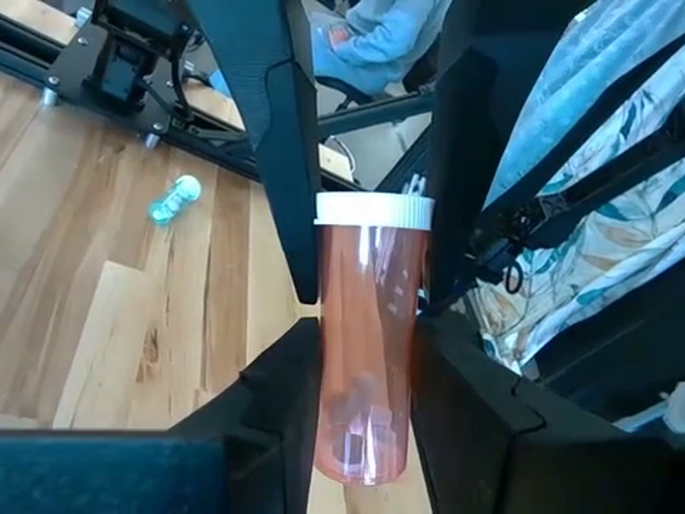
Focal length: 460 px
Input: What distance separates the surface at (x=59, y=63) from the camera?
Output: Close to 47.8 cm.
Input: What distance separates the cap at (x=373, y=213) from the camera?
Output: Close to 9.2 cm.
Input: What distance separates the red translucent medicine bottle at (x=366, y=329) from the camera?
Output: Close to 9.6 cm.
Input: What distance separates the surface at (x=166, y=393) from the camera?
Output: Close to 33.9 cm.
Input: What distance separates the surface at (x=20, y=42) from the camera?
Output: Close to 48.3 cm.
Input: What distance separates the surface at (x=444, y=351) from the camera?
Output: Close to 8.7 cm.
